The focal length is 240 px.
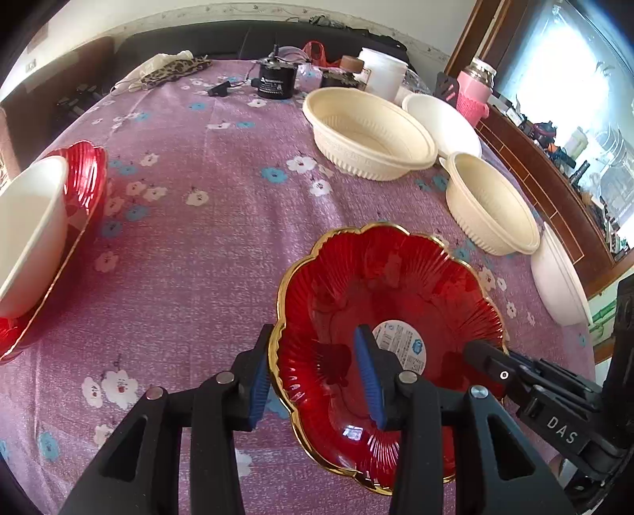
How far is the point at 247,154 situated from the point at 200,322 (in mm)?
163

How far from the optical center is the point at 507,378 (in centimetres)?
10.3

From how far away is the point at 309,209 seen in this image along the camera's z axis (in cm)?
18.7

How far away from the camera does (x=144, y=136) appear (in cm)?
20.1

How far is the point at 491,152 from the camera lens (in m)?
0.410

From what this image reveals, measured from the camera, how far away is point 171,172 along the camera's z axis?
180 millimetres

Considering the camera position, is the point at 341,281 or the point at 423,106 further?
the point at 423,106

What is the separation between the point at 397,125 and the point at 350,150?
0.401 feet

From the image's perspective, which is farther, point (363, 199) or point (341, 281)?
point (363, 199)

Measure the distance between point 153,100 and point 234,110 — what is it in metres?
0.164

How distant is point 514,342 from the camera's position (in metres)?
0.168

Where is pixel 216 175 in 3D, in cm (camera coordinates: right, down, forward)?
(-8.6, -7.9, 18.7)

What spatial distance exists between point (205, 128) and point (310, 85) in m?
0.248

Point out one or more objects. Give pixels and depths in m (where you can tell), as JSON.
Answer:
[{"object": "leopard-print cloth", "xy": [174, 69]}, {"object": "wooden ledge", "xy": [555, 198]}, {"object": "pink-sleeved jar", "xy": [474, 89], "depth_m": 0.271}, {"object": "white bowl", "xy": [28, 222]}, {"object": "purple floral cloth", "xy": [198, 238], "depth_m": 0.153}, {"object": "white tub", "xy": [382, 73], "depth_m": 0.282}]

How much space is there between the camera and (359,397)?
11.9cm

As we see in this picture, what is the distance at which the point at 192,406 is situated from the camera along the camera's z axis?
66mm

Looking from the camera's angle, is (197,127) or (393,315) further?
(197,127)

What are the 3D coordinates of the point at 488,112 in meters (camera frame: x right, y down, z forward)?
(0.317, -0.285, 0.296)
